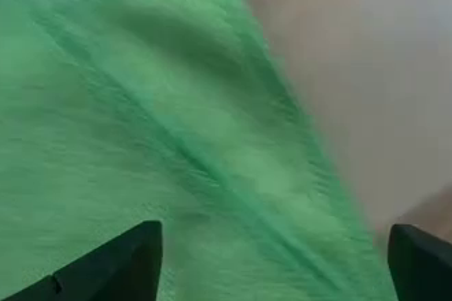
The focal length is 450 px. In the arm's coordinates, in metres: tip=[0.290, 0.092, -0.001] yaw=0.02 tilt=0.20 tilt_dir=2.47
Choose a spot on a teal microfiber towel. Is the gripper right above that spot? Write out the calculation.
Teal microfiber towel: pixel (51, 103)
Where the gripper would land: (290, 220)
Gap right in the picture: about -0.071 m
Gap up in the picture: about 0.032 m
Picture right, in the arm's axes = (cos(yaw), sin(yaw)) = (cos(0.02), sin(0.02)) = (1.000, 0.020)
Picture up, in the arm's axes = (-sin(yaw), cos(yaw)) = (-0.020, 1.000)
Move = gap right * picture right + gap up * picture up = -0.071 * (1.000, 0.020) + 0.032 * (-0.020, 1.000) = (-0.072, 0.031) m
Goal = tip + move = (0.290, 0.092) + (-0.072, 0.031) = (0.218, 0.123) m
Distance to move = sqrt((-0.072)^2 + 0.031^2) = 0.078 m
Lined up (within 0.02 m)? 0.078 >= 0.02, so no
